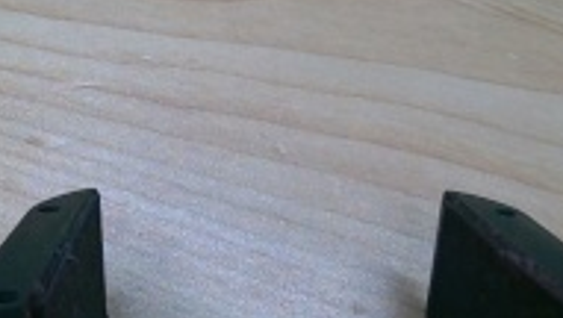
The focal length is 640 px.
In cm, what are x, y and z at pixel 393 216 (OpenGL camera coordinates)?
(2.0, -1.1, -12.0)

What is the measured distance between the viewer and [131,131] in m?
0.125

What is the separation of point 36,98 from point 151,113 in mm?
24

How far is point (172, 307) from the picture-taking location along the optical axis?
4.16 inches

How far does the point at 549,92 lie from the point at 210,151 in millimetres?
71

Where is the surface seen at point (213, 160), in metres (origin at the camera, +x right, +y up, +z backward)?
(-0.013, 0.000, -0.123)

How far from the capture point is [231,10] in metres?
0.145

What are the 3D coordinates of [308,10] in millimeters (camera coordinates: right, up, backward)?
(5, 33, -147)

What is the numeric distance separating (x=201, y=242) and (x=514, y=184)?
0.060m

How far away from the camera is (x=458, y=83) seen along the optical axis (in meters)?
0.139

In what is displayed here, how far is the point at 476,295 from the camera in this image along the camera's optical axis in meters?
0.083

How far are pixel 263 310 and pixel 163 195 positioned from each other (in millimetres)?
29

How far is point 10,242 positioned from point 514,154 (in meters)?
0.096

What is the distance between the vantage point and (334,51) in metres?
0.141

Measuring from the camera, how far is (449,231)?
0.088 metres

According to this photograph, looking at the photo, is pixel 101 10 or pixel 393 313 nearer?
pixel 393 313

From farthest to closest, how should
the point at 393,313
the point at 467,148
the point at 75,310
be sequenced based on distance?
1. the point at 467,148
2. the point at 393,313
3. the point at 75,310

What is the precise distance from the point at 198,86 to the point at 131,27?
22mm

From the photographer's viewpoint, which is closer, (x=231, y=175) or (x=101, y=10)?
(x=231, y=175)

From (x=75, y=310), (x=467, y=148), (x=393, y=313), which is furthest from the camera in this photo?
(x=467, y=148)

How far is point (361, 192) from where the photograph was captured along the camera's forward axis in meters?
0.122

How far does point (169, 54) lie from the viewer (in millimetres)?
136
